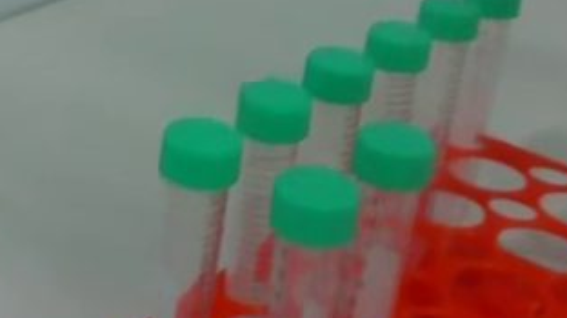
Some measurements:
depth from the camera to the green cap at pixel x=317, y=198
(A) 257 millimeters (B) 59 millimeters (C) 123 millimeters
(A) 257 millimeters
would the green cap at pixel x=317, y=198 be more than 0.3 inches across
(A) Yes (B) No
(A) Yes
